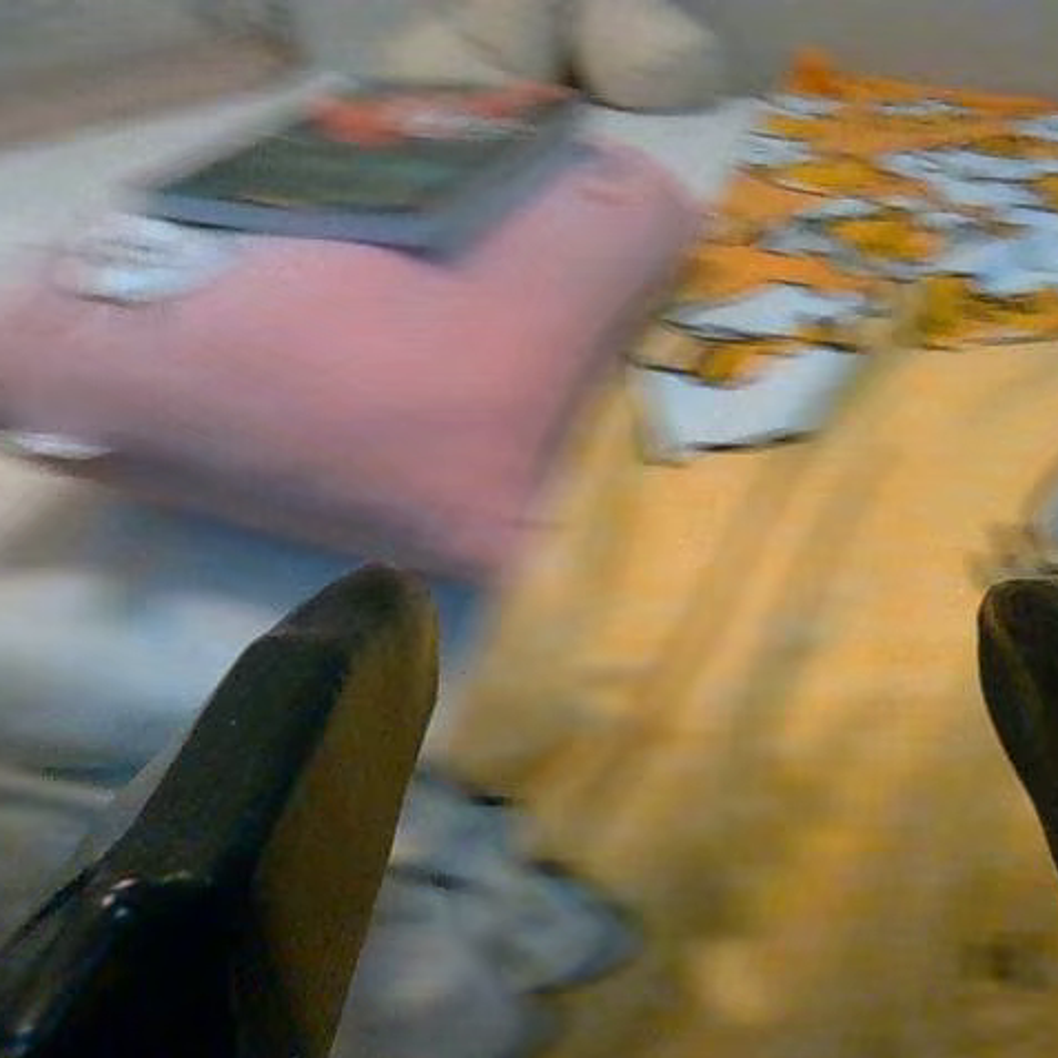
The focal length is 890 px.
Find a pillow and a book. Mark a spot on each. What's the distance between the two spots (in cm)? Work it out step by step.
Pillow: at (364, 400), depth ≈ 32.1 cm
Book: at (393, 165), depth ≈ 40.7 cm
Difference in the image plane ≈ 12.1 cm
Depth difference = 40.7 - 32.1 = 8.6 cm
Straight-line distance = sqrt(difference in the image plane^2 + depth difference^2) = sqrt(12.1^2 + 8.6^2) = 14.8 cm
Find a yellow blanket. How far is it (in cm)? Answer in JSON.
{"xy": [728, 704], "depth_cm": 31.3}
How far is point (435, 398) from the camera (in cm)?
32.6
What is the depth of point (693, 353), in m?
0.503
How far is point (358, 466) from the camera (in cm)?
31.7
